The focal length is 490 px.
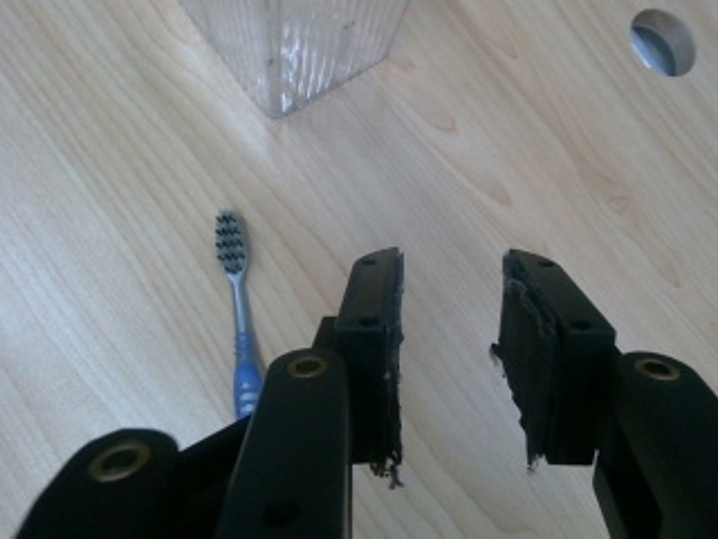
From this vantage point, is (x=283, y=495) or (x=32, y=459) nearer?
(x=283, y=495)

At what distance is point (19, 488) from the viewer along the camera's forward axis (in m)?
0.20

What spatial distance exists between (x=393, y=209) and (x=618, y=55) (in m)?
0.18

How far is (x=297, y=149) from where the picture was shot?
24.7 cm

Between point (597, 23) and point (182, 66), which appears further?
point (597, 23)

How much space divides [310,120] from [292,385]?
0.21 metres

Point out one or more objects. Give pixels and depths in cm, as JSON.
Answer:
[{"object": "toothbrush", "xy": [236, 304], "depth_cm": 22.5}]

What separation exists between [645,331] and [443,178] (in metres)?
0.14

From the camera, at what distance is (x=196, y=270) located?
22.8 centimetres

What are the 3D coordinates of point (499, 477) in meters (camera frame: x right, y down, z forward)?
(0.068, 0.100, 0.229)

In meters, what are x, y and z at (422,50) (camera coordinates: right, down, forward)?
(0.036, -0.123, 0.270)

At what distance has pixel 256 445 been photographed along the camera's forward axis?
0.06m

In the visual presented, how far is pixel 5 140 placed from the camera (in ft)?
0.75

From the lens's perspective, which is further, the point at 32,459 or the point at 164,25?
the point at 164,25

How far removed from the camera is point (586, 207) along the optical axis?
26.6cm

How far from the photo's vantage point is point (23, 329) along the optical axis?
0.701ft

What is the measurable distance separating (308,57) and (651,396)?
194 mm

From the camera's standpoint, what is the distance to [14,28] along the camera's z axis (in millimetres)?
239
